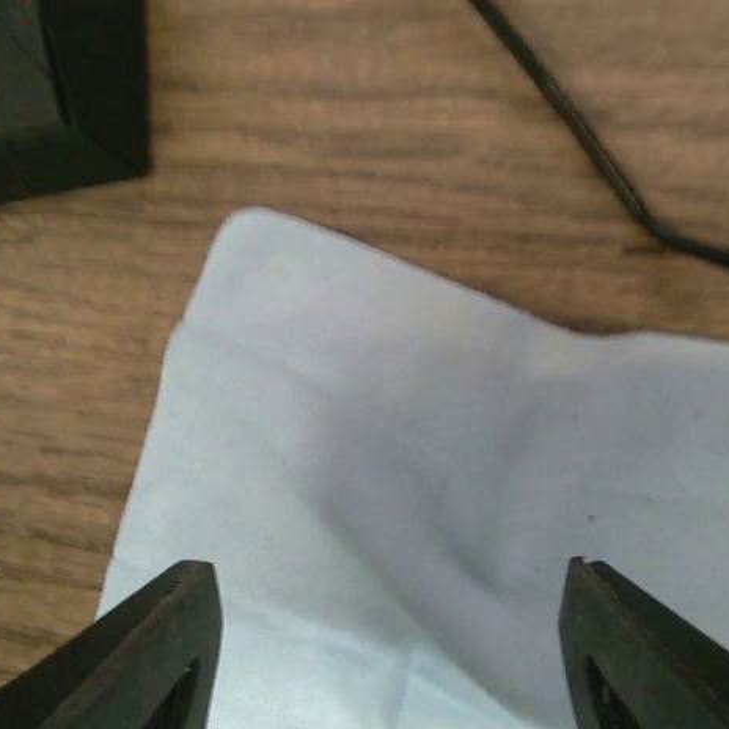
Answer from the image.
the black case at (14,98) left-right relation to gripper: Left.
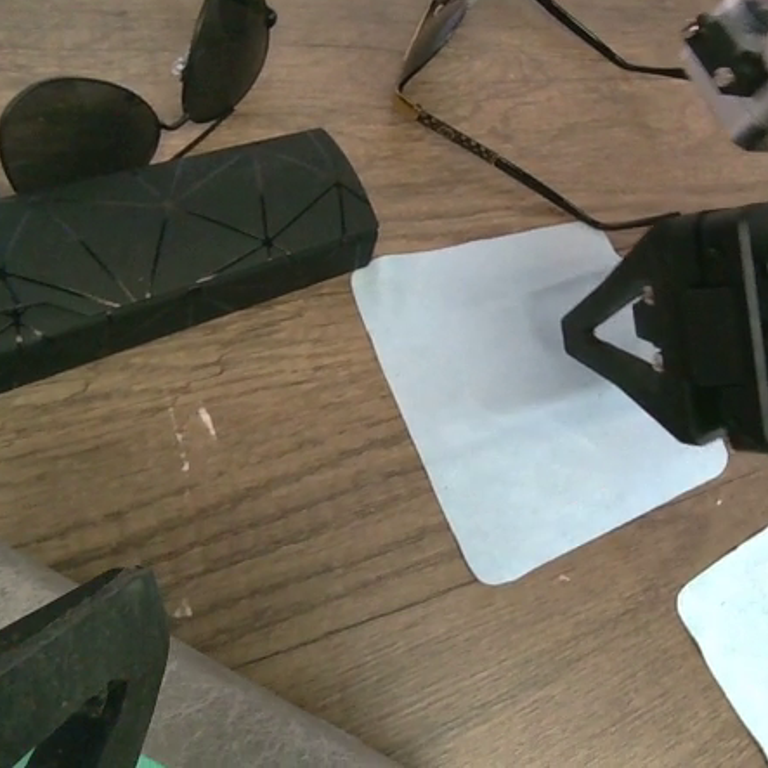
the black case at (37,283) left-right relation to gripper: Left.
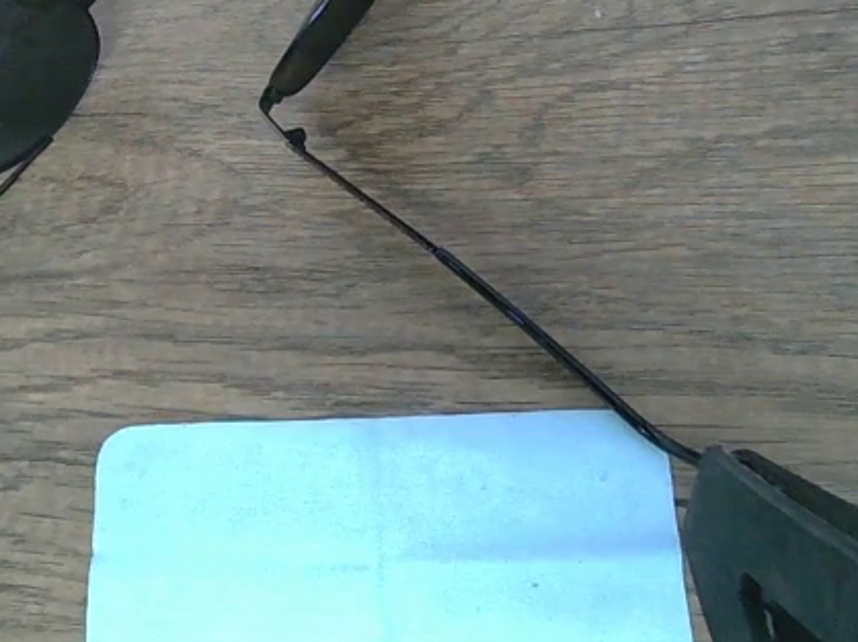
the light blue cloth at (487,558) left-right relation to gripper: Right.
